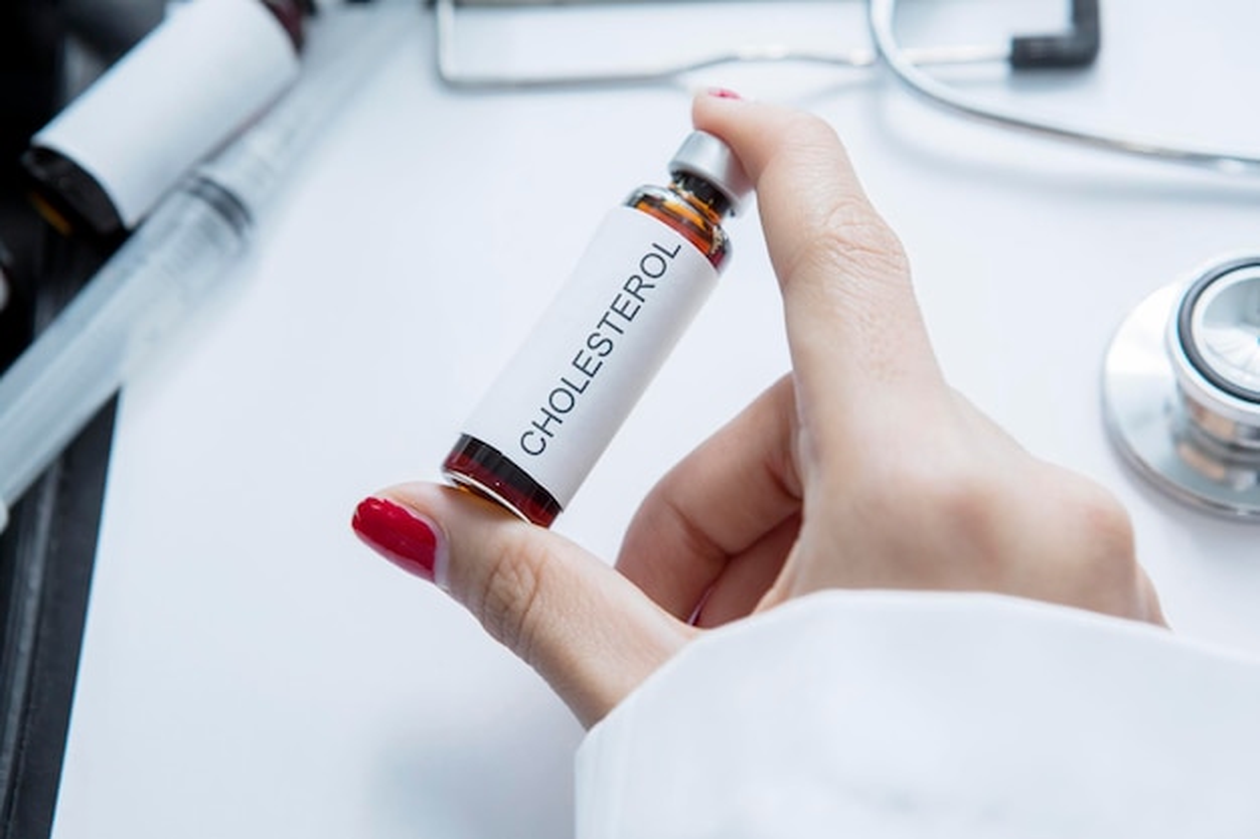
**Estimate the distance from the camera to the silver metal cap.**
12.5 inches.

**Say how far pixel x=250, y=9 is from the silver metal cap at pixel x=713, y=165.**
4.4 inches.

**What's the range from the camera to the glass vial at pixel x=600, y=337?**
12.0 inches.

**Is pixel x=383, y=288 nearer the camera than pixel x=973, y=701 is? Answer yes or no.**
No.

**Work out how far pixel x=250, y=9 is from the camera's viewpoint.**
15.1 inches.

